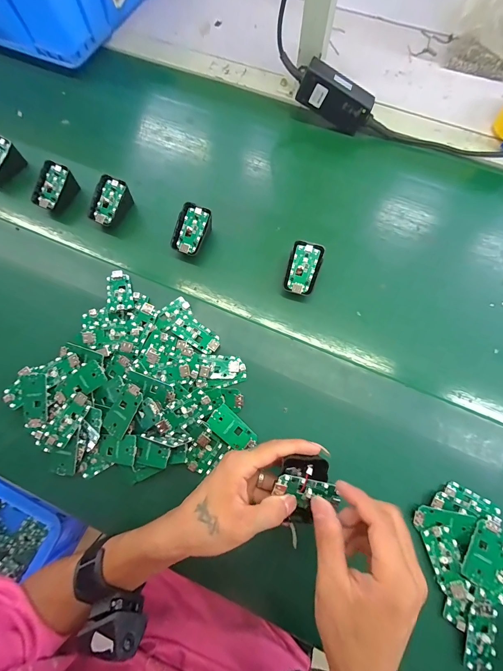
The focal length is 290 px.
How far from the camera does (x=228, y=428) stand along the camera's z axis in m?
0.342

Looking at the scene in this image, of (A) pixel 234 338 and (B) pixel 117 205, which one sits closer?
(A) pixel 234 338

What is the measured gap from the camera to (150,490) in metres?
0.339

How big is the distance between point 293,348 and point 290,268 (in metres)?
0.108

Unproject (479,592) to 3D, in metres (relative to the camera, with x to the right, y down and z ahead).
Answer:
(0.235, 0.267, 0.298)

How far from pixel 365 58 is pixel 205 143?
35.2 cm

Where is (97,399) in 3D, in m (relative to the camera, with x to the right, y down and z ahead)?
(-0.190, 0.079, 0.352)

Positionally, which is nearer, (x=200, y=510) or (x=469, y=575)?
(x=200, y=510)

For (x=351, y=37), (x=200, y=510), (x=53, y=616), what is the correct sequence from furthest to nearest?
(x=351, y=37) > (x=53, y=616) > (x=200, y=510)

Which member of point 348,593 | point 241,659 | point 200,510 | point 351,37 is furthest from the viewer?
point 351,37

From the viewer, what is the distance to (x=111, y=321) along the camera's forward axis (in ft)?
1.219

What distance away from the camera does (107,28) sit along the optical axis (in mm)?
549

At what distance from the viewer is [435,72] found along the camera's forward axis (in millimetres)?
518

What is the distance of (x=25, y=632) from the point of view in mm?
262

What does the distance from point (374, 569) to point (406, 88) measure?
0.710m

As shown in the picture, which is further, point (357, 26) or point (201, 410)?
point (357, 26)

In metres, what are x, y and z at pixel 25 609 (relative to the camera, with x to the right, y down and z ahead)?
(-0.212, 0.257, 0.269)

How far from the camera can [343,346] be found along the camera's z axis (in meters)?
0.384

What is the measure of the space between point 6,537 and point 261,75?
102.3 centimetres

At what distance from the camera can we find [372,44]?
1.809ft

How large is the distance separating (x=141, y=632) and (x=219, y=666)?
150 millimetres

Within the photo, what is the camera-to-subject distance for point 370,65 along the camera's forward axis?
53.7cm

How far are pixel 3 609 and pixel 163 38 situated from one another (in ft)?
2.896
